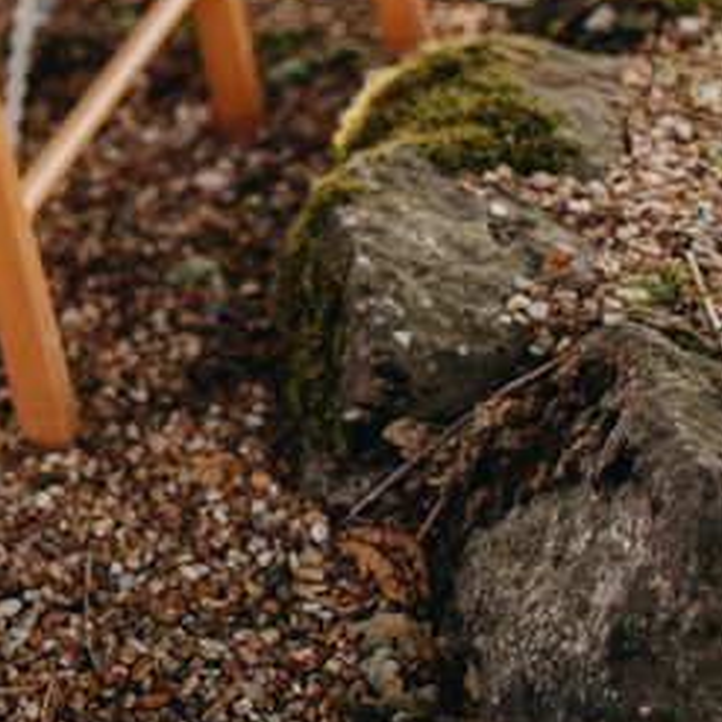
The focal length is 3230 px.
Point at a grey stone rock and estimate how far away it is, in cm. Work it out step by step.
Position in the image: (429, 236)
Edge pixels: (306, 465), (541, 42)
Apparent size = sqrt((541 - 306)^2 + (465 - 42)^2) = 484 px
Physical size ≈ 27.5 cm
Distance = focal length * physical size / apparent size = 3230 * 27.5 / 484 = 183.5 cm
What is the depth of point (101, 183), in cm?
215.1
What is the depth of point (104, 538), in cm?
183.9
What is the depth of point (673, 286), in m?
1.749
